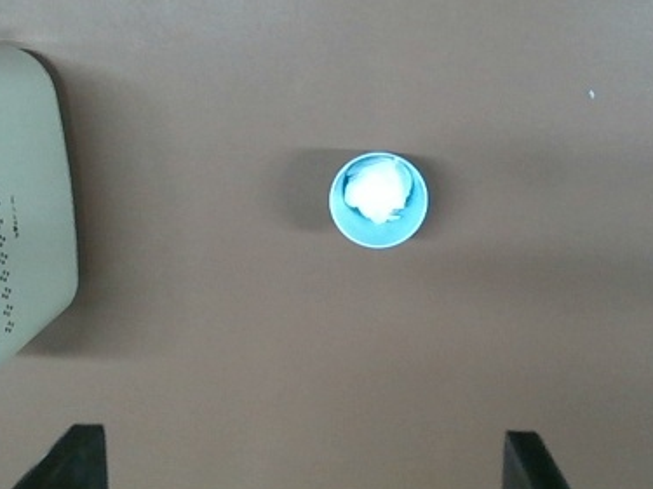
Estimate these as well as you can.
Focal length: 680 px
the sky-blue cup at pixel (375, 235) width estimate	0.084 m
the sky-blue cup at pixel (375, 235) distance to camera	0.578 m
